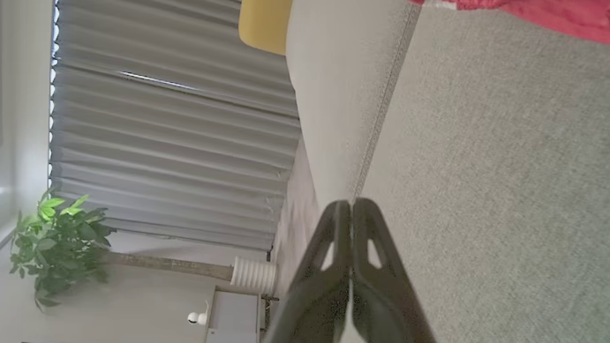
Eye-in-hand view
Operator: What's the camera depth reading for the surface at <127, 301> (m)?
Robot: approx. 3.3 m
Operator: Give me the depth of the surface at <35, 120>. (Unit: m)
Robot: approx. 3.7 m
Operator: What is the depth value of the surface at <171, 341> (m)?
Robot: approx. 3.0 m
